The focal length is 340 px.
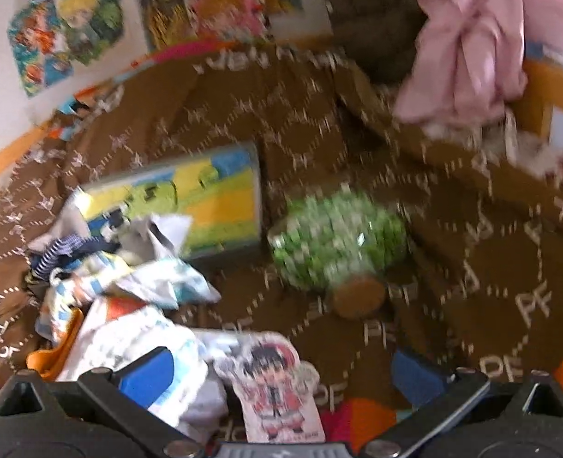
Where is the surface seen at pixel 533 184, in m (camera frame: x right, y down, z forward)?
(0.221, -0.046, 0.241)

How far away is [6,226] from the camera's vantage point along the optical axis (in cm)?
50.9

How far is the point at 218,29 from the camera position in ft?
3.352

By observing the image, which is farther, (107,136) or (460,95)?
(107,136)

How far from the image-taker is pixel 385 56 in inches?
26.73

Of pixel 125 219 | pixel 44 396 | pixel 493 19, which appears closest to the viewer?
pixel 44 396

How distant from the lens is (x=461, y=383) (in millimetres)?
74

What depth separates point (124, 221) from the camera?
1.758 ft

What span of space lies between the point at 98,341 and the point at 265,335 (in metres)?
0.147

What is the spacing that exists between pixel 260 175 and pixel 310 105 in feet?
0.584

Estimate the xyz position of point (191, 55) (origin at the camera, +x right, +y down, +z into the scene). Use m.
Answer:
(-0.218, -0.430, 0.745)

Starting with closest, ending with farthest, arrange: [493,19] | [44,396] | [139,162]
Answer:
[44,396] → [493,19] → [139,162]

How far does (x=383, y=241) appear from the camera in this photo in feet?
1.074

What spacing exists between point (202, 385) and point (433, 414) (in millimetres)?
217

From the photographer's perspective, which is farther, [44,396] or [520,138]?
[520,138]

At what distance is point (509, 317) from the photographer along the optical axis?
0.693 ft

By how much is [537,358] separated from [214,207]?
1.503 ft

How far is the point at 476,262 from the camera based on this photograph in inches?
10.47

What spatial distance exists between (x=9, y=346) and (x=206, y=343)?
0.976ft

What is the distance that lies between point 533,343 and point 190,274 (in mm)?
314

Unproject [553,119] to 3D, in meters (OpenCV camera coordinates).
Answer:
(0.382, -0.169, 0.353)

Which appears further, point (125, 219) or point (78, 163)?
point (78, 163)

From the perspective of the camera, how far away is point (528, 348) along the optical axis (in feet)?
0.593
